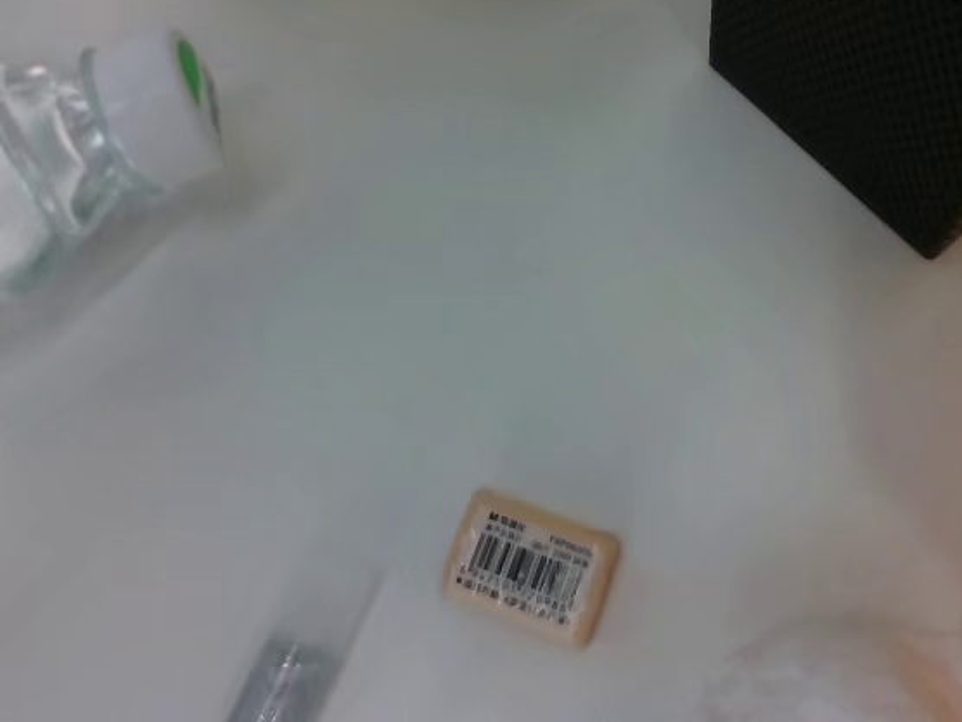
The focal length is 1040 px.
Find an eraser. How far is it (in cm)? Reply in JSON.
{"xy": [528, 565], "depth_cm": 21.0}
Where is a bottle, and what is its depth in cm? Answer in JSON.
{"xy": [101, 141], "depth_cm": 22.3}
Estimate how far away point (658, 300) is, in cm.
23.3
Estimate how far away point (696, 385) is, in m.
0.23
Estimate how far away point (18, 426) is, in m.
0.24
